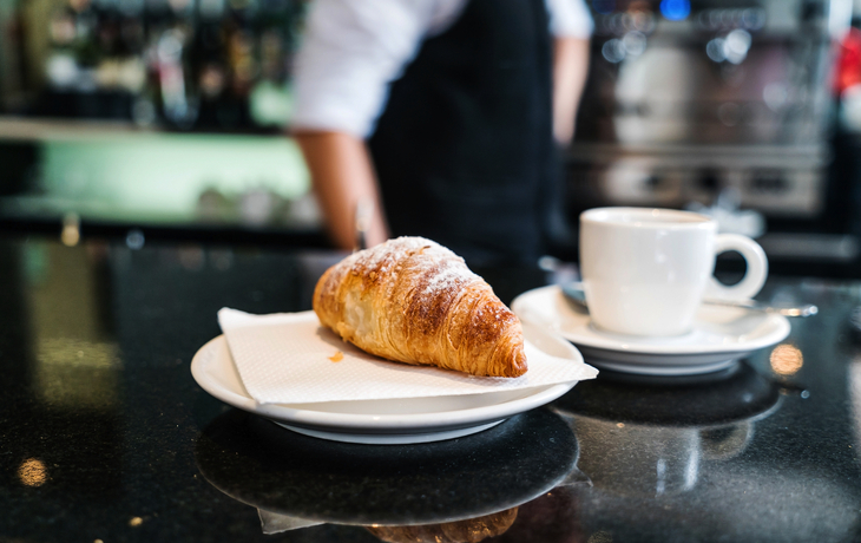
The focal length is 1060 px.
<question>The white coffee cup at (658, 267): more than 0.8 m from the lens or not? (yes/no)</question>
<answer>No</answer>
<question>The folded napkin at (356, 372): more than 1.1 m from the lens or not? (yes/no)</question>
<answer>No</answer>
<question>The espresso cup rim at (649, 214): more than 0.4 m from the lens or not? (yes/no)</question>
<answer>Yes</answer>
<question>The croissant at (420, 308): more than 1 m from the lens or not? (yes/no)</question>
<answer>No</answer>
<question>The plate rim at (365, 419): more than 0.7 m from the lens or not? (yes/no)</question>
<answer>No</answer>
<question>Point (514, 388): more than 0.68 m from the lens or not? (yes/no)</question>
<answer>No</answer>
